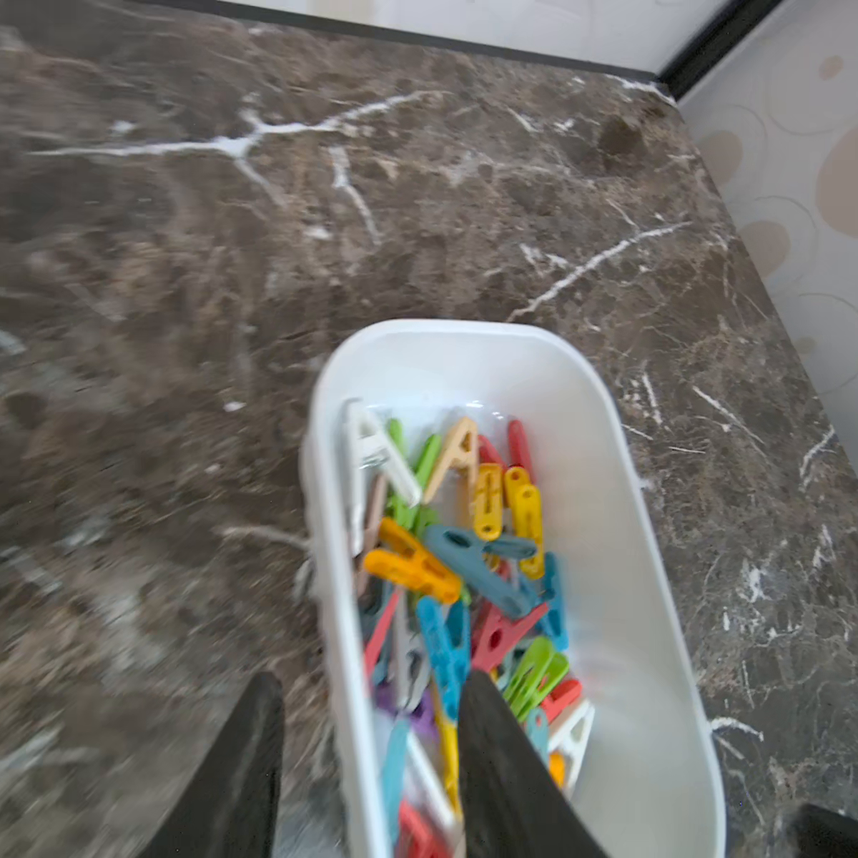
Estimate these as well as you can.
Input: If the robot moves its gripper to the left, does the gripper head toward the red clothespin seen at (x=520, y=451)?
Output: no
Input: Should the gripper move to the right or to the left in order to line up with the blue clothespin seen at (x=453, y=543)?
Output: right
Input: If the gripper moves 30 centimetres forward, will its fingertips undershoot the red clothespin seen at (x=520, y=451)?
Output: no
